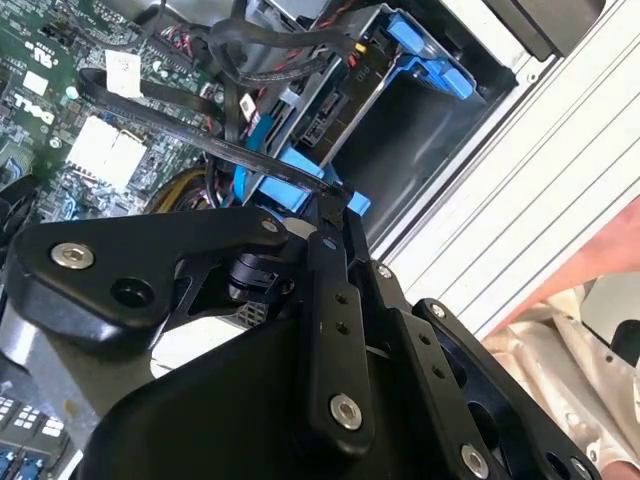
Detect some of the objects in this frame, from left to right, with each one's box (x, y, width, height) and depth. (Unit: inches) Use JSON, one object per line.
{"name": "green circuit board", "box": [0, 0, 222, 221], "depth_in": 10.5}
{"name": "beige cloth", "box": [483, 289, 157, 183], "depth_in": 24.9}

